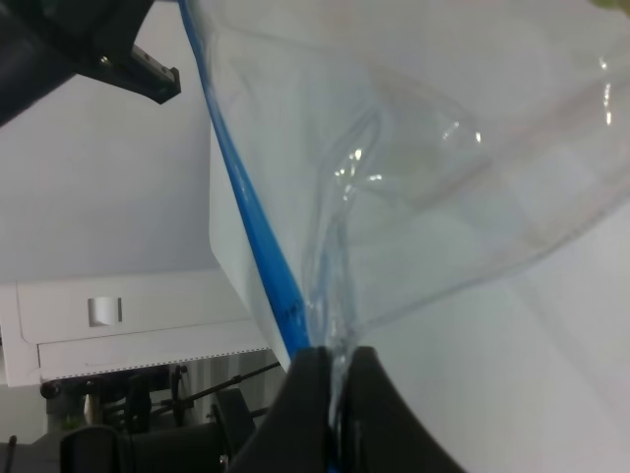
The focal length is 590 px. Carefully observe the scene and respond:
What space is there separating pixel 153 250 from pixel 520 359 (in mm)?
766

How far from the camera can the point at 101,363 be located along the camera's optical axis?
1.657 metres

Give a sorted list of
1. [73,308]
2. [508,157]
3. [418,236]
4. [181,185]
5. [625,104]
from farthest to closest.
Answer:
[73,308], [181,185], [418,236], [508,157], [625,104]

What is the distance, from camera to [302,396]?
9.6 cm

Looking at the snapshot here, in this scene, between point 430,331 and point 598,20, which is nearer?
point 598,20

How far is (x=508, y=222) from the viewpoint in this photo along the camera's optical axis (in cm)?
29.1

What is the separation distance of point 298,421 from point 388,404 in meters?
0.015

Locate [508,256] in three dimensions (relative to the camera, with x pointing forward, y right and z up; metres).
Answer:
(0.292, 0.096, -0.008)

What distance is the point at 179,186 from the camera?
2.930 feet

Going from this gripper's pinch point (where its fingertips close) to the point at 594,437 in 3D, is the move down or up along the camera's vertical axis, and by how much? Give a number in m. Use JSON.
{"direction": "down", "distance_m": 0.049}

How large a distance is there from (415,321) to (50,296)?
4.397 feet

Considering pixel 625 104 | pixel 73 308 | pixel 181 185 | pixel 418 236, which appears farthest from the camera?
pixel 73 308

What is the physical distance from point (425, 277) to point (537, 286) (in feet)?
0.314

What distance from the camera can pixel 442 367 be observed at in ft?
1.120

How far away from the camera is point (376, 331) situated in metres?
0.415

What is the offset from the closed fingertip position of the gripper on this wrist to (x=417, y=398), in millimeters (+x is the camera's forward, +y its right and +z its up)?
(249, 60, -67)

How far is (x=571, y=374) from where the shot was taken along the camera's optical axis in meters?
0.253

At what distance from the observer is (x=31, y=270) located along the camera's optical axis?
92.3 centimetres

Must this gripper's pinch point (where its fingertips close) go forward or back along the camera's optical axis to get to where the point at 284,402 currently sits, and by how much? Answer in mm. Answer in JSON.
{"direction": "back", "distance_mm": 25}

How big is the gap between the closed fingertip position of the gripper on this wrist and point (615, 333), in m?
0.158

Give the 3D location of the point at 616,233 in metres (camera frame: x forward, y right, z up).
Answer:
(0.228, 0.116, 0.003)

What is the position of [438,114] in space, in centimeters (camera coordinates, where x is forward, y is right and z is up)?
(33.9, 7.1, 7.1)

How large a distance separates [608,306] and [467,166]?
0.112 meters

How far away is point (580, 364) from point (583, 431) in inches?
1.10

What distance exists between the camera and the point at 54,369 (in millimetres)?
1630

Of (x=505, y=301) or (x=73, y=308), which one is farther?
(x=73, y=308)
